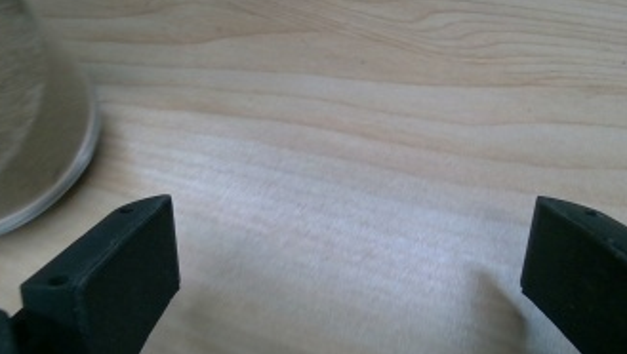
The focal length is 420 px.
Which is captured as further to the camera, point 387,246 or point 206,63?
point 206,63

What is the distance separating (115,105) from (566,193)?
0.189 m

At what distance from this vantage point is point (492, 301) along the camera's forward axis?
0.134m

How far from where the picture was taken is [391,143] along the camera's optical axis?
165mm

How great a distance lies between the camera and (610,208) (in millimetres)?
150

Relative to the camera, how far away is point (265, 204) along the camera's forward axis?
6.12 inches

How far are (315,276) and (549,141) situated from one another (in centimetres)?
10.8

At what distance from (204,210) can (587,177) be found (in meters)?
0.146

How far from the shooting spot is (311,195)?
0.155 meters

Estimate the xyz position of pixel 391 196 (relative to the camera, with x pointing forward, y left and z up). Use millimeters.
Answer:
(153, -29, -7)

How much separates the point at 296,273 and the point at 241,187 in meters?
0.041

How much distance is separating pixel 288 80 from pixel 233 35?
42mm

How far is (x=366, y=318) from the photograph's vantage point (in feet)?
0.437

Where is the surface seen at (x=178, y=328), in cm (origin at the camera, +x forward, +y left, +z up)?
(13.5, 4.5, -5.0)

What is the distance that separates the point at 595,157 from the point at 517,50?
2.39 inches

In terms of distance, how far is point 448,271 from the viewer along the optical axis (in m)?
0.139

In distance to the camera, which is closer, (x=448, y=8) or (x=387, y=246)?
(x=387, y=246)

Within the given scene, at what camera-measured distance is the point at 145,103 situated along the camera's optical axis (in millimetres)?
184

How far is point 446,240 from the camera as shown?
14.4 cm

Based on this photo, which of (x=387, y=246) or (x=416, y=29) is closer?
(x=387, y=246)

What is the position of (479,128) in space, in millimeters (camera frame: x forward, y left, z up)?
(168, -67, 20)
